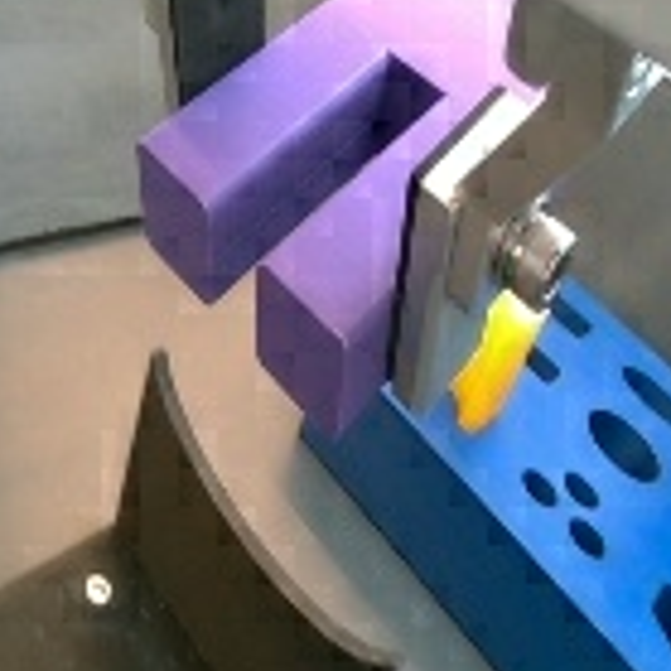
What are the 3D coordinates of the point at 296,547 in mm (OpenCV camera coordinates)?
(-18, 74, 346)

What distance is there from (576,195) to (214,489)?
0.433 m

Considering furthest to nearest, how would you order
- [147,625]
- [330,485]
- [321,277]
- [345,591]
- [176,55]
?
[330,485], [345,591], [147,625], [176,55], [321,277]

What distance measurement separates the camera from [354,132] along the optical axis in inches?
6.14

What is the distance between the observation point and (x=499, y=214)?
0.358 ft

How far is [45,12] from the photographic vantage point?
42.4 centimetres

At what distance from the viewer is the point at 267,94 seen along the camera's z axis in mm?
148

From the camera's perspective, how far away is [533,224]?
0.368 feet

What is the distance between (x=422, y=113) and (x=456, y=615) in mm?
242

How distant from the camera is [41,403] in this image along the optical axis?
338mm

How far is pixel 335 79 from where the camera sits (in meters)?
0.151

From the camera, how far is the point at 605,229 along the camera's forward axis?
60.0 centimetres

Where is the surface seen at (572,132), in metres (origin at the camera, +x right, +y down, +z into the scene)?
(0.031, -0.020, 0.103)

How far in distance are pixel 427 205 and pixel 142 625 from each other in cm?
21.3

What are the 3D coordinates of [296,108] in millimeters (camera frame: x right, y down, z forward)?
(-8, -32, 146)

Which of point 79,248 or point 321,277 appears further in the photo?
point 79,248

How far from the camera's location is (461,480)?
1.121 ft

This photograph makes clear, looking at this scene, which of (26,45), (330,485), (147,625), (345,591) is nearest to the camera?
(147,625)

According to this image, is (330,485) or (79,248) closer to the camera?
(330,485)

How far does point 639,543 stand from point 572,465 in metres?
0.041

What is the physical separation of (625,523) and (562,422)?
5.4 cm

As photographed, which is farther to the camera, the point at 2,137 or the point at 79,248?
the point at 79,248

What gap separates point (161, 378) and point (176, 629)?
0.074 metres
